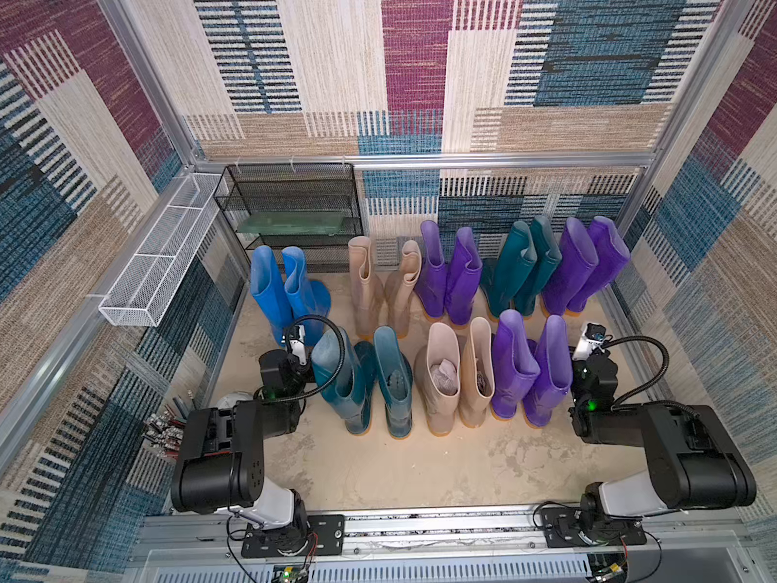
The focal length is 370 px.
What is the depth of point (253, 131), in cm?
90.0
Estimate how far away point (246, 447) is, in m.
0.469
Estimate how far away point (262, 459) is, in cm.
50.3
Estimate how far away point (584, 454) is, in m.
0.850
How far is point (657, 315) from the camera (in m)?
1.002
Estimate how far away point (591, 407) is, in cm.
73.7
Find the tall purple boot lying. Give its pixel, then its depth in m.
(612, 252), 0.899 m
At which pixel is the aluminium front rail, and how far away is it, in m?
(490, 544), 0.739 m
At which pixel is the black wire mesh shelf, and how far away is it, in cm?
(315, 209), 109.6 cm
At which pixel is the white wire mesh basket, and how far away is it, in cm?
(150, 278), 74.2 cm
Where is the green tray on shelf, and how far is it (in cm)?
(260, 222), 99.7 cm
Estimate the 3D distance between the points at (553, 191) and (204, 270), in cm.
101.2
